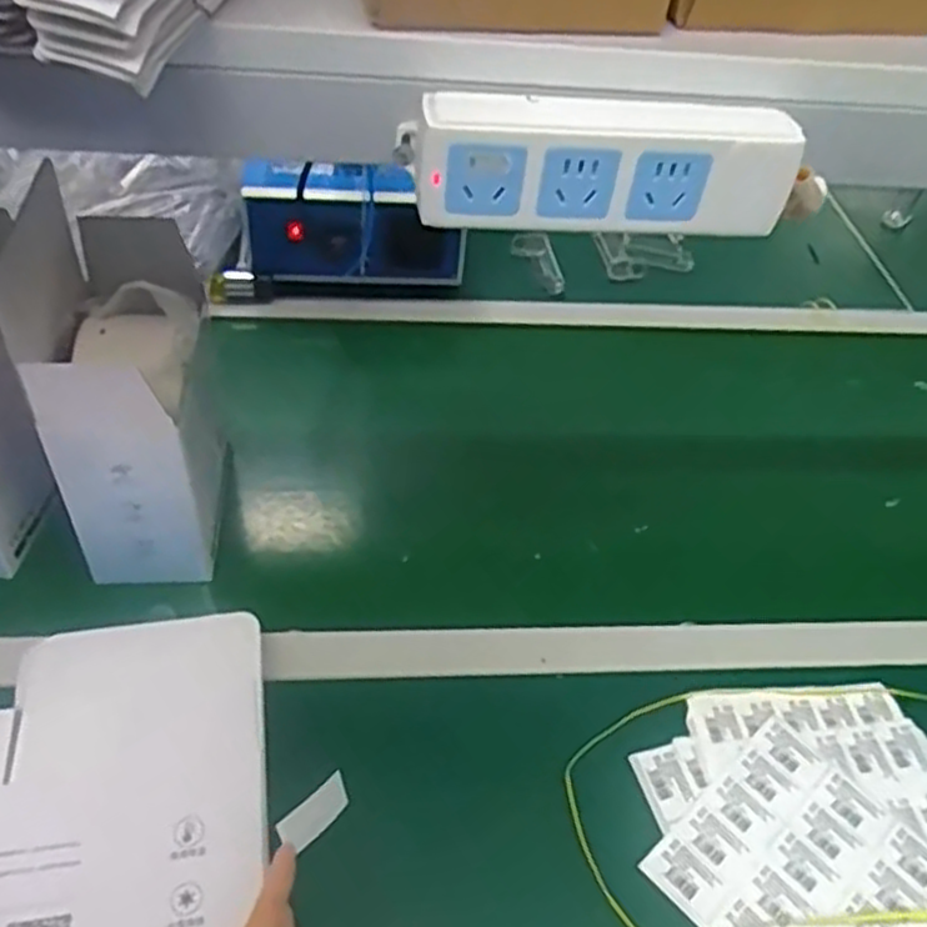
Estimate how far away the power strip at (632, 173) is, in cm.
39.3
